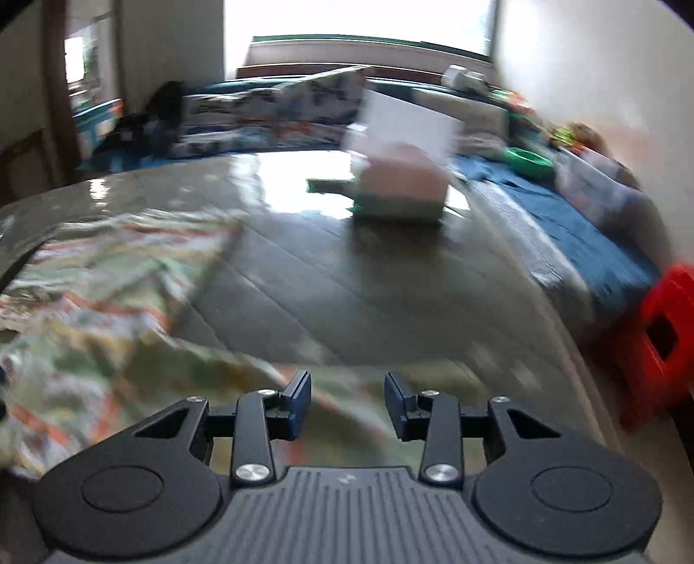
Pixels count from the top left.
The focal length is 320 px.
Query: How far away from the viewer does the surface at <225, 452> sit? Use meters. Just the number.
Result: 0.16
Query: Who is nearer to the camera, the surface at <198, 147> or the surface at <501, 382>?
Result: surface at <501, 382>
Query: What distance separates the surface at <249, 127> from the camera? Use meters. Just the number.
Result: 1.57
